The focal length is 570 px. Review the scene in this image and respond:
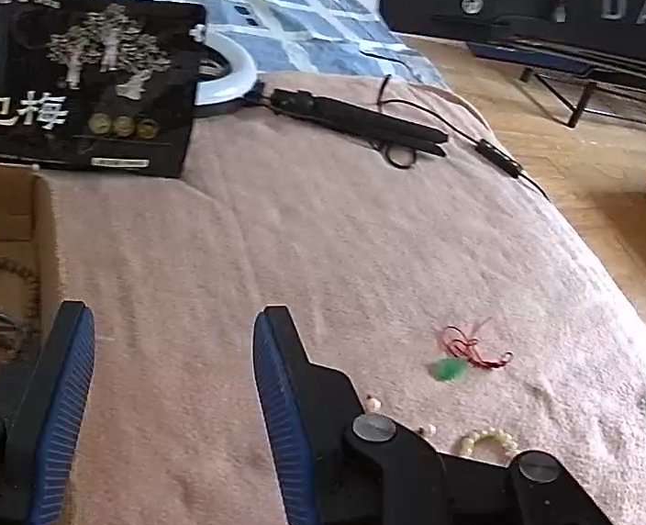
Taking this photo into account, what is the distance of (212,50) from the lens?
0.663 m

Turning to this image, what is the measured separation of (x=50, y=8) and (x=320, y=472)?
0.413m

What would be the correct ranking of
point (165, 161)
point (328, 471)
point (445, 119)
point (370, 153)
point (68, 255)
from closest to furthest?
point (328, 471)
point (68, 255)
point (165, 161)
point (370, 153)
point (445, 119)

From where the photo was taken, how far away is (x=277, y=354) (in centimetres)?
10.7

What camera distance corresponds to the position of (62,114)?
1.335 ft

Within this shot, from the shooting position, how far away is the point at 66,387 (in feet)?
0.292

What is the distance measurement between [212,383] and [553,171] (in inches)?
58.53

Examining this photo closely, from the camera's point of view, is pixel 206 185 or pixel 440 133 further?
pixel 440 133

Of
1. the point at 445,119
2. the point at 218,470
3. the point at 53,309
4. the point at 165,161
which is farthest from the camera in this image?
the point at 445,119

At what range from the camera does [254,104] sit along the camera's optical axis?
60.7 centimetres

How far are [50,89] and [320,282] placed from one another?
264mm

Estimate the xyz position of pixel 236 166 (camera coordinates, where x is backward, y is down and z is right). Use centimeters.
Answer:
(-51.7, -8.9, -8.0)

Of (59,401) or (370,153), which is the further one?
(370,153)

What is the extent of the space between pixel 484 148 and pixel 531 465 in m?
0.667

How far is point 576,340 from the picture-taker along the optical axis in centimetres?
49.9

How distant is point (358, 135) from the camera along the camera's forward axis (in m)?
0.631

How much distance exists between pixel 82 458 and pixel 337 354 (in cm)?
18.7

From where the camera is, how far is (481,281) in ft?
1.679

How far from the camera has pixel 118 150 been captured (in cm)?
43.5

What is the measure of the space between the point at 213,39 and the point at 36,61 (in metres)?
0.333

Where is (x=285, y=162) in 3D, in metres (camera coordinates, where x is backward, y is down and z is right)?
(-0.549, -0.097, -0.036)

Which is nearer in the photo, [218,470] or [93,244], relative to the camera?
[218,470]

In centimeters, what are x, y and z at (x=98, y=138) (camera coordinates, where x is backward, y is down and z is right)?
(-42.4, -10.0, -18.0)
